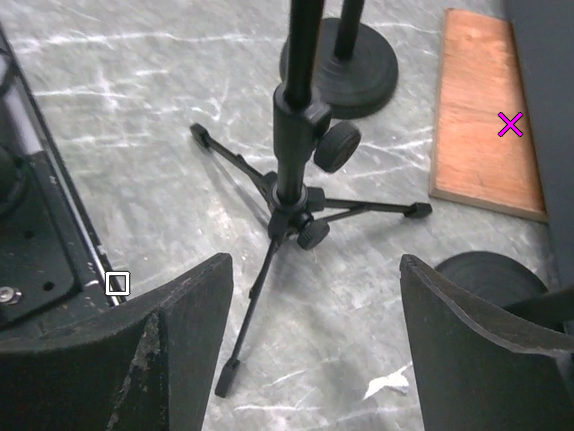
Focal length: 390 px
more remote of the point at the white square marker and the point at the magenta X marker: point at the magenta X marker
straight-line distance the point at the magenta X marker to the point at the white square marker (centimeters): 34
